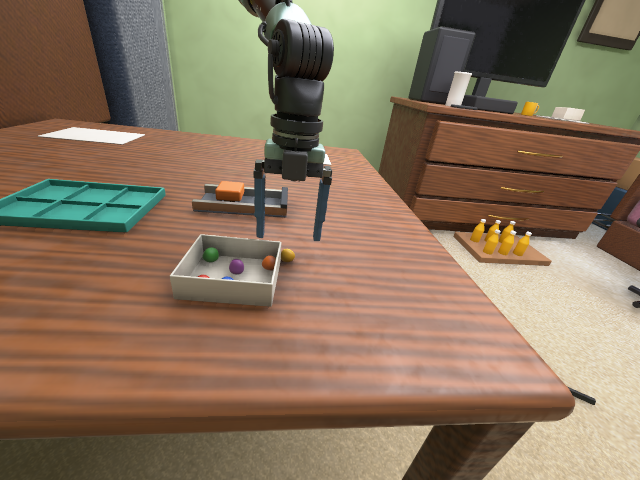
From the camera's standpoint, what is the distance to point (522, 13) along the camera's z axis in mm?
2087

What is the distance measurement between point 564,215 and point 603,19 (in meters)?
2.15

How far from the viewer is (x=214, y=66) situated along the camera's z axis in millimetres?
2804

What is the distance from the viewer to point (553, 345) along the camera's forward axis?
4.800ft

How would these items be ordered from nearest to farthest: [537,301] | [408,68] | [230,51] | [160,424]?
1. [160,424]
2. [537,301]
3. [230,51]
4. [408,68]

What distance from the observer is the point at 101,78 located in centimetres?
154.1

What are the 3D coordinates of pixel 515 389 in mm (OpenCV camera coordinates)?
(221, 169, 317)

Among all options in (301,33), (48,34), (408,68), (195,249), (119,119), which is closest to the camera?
(301,33)

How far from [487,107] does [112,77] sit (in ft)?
8.08

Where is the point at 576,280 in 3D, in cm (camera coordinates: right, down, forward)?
(187.9, 29.7, 205.8)

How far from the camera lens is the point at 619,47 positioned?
117.02 inches

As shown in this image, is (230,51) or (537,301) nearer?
(537,301)

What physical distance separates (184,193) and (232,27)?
2.79 m

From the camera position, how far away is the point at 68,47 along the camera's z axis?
129.3 cm

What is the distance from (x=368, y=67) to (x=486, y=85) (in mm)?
1181

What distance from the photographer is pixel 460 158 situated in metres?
2.11

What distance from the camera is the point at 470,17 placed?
207.2cm

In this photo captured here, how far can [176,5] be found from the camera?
2.55 metres

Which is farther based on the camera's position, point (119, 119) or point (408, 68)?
point (408, 68)

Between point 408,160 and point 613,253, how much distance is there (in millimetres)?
2030

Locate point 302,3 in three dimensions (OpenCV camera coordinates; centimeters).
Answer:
(-16.3, -220.4, 261.7)

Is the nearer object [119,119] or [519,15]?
[119,119]

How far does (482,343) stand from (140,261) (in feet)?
1.66
